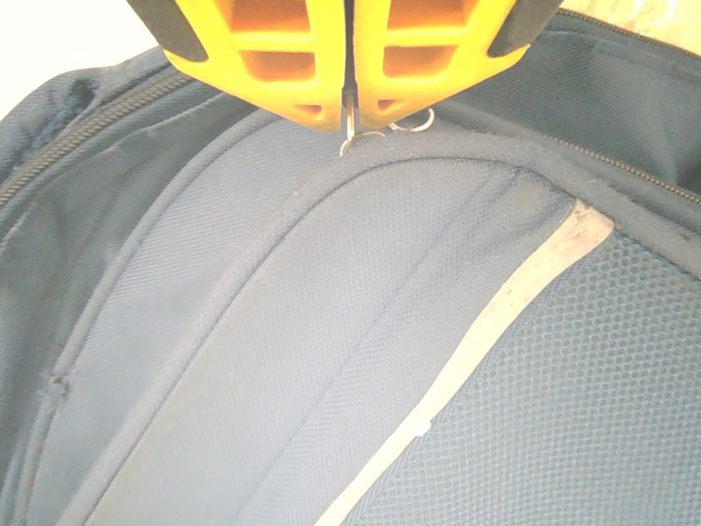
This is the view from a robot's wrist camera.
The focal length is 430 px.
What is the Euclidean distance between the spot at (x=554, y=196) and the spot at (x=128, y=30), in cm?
17.1
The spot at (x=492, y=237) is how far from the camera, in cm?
8.9
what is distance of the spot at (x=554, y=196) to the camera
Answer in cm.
8.5
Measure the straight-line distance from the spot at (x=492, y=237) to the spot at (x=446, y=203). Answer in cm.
1.2
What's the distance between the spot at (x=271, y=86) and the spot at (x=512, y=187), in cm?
5.1
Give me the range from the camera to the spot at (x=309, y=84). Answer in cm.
7.1
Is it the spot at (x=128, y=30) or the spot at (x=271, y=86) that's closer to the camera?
spot at (x=271, y=86)
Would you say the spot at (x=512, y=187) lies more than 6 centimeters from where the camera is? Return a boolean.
true
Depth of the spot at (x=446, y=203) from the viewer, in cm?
9.0
